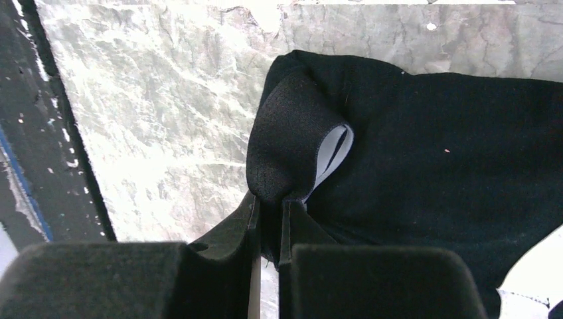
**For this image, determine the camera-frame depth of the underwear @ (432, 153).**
about 12 cm

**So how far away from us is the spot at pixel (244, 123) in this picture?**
about 15 cm

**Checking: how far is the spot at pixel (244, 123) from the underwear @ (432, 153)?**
about 9 cm

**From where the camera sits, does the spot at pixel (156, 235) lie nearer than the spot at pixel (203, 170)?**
no

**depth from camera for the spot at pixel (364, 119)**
about 13 cm

